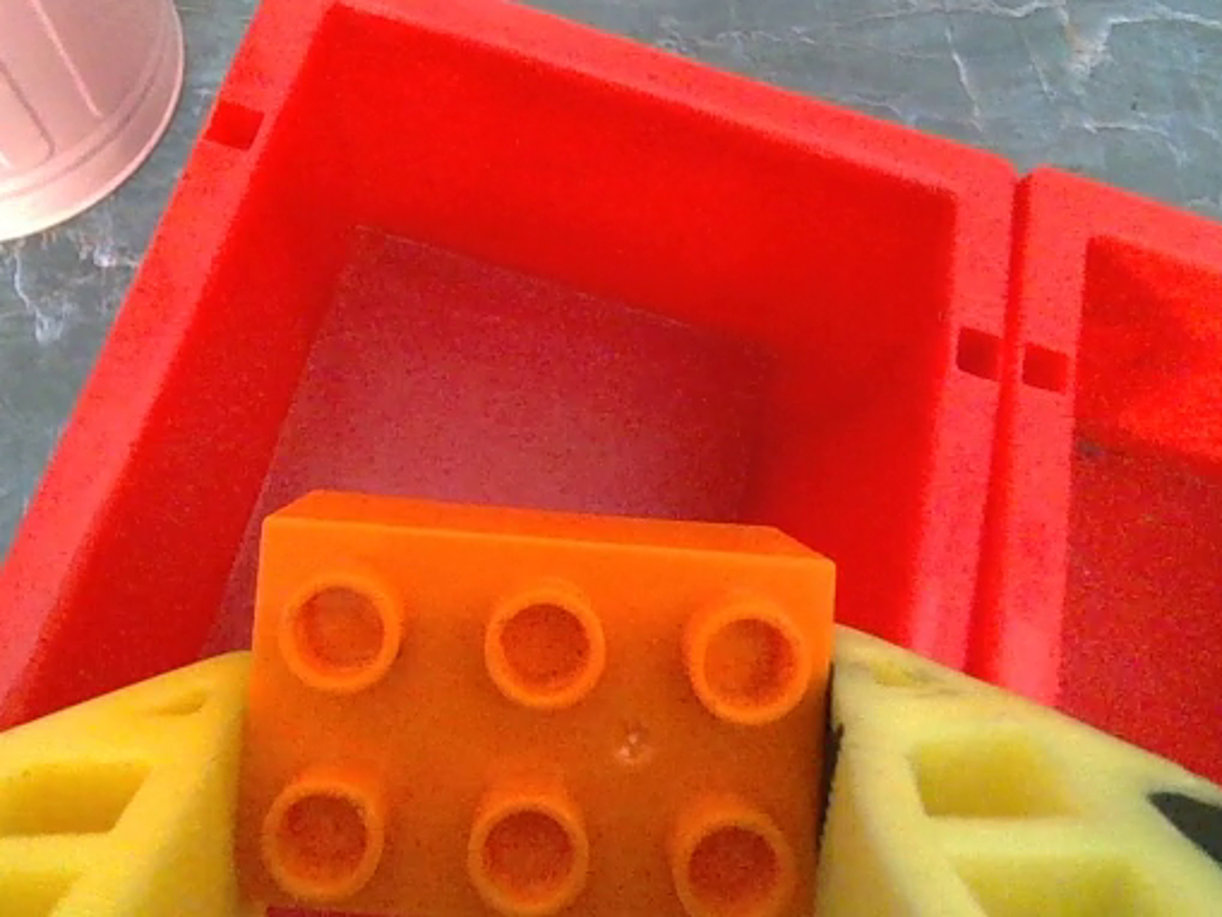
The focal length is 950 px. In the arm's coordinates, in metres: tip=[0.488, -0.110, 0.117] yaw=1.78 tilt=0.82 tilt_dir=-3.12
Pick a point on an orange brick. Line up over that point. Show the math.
Orange brick: pixel (543, 714)
Where the gripper would land: (538, 692)
Gap right in the image ~ -0.002 m
Gap up in the image ~ -0.002 m
Image right, in the arm's axes = (cos(yaw), sin(yaw)) = (cos(1.78), sin(1.78)) = (-0.208, 0.978)
Image up, in the arm's axes = (-sin(yaw), cos(yaw)) = (-0.978, -0.208)
Move = gap right * image right + gap up * image up = -0.002 * (-0.208, 0.978) + (-0.002) * (-0.978, -0.208) = (0.002, -0.002) m
New position = tip + move = (0.488, -0.110) + (0.002, -0.002) = (0.490, -0.112) m
Distance to move = sqrt(0.002**2 + (-0.002)**2) = 0.003 m
Lined up already (within 0.02 m)? 0.003 < 0.02, so yes
